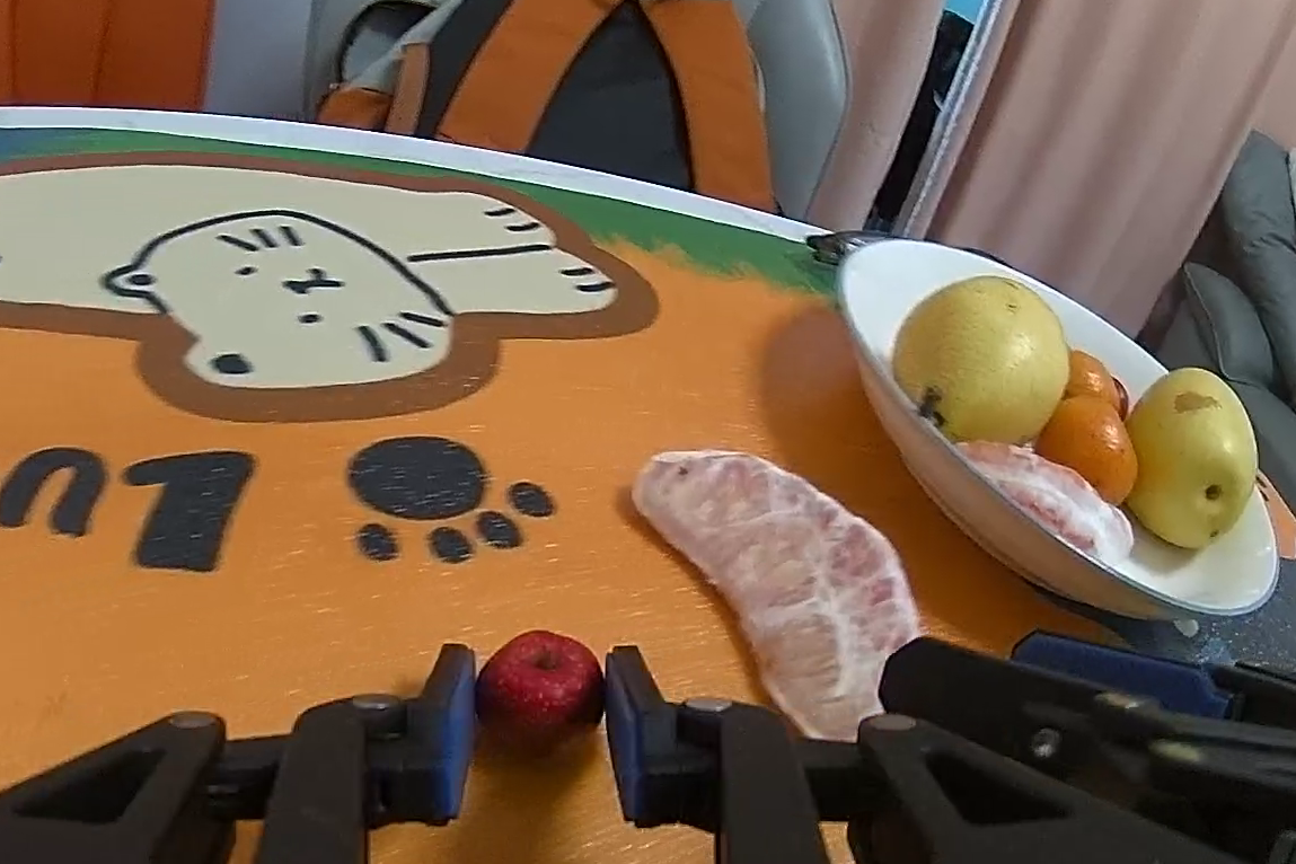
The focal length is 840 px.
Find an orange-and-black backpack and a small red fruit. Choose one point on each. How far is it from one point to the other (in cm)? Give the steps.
Orange-and-black backpack: at (610, 73), depth ≈ 59.8 cm
Small red fruit: at (541, 684), depth ≈ 14.1 cm
Offset across the image ≈ 34.5 cm
Depth offset = 59.8 - 14.1 = 45.7 cm
Straight-line distance = sqrt(offset across the image^2 + depth offset^2) = sqrt(34.5^2 + 45.7^2) = 57.3 cm
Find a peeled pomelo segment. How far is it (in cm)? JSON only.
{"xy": [818, 592], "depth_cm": 19.6}
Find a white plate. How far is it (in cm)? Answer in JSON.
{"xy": [1074, 572], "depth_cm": 20.0}
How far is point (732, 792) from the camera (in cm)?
8.2
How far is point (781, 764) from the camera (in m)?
0.09
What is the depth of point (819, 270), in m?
0.38
